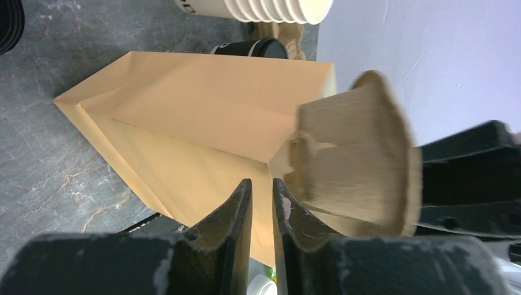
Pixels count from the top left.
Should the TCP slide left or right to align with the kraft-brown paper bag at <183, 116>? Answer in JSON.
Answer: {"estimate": "left"}
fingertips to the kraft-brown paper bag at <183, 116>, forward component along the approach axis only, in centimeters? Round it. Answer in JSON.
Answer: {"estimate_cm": 6}
